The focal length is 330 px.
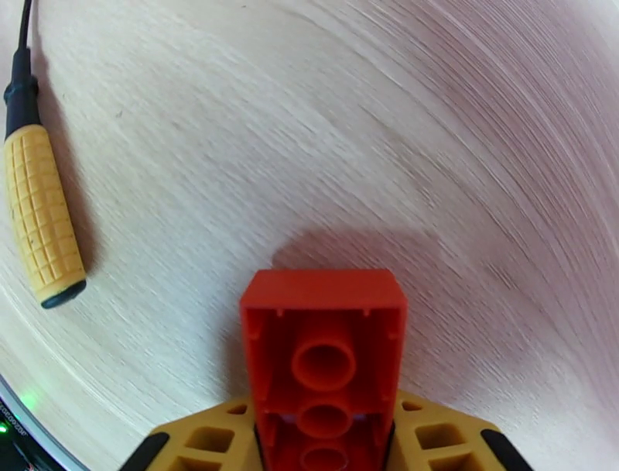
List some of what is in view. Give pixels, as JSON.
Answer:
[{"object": "orange-handled screwdriver", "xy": [42, 216]}, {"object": "red lego", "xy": [323, 348]}]

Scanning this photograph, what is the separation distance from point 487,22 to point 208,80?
7.6 centimetres

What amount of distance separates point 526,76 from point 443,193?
0.044 metres

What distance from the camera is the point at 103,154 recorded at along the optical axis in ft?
0.246

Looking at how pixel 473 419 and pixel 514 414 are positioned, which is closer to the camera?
pixel 473 419

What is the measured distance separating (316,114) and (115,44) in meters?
0.067

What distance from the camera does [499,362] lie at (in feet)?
0.284

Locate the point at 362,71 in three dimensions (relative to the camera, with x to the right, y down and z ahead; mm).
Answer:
(10, -40, 68)

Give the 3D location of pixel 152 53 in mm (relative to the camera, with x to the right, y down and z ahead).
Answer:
(-46, -52, 68)

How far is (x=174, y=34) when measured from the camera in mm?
66

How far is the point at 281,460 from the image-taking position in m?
0.069

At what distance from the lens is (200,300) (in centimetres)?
8.4

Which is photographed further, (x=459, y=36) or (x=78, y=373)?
(x=78, y=373)

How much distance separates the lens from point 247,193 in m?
0.077

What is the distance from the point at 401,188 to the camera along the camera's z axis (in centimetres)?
7.5

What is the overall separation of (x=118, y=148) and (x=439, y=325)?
0.102m

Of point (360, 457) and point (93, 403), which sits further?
point (93, 403)

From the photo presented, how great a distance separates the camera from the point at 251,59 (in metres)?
0.068
